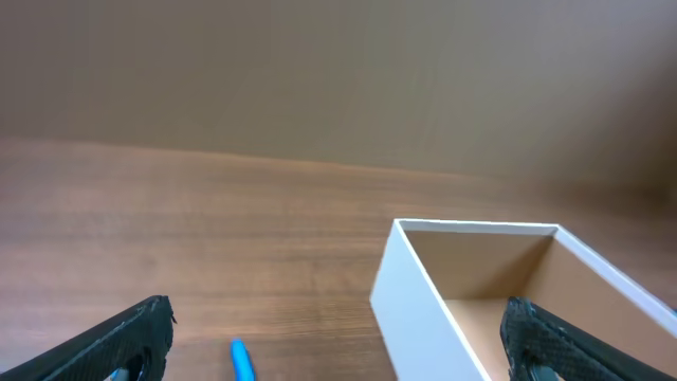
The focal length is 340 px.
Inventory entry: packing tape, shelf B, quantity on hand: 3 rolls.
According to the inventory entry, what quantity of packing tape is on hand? 3 rolls
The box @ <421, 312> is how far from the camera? 24.4 cm
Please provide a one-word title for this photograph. Tabletop
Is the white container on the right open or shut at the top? Open at the top
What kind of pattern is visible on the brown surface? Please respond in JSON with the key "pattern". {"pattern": "wood grain"}
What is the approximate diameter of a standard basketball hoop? About 46 centimetres (18 inches)
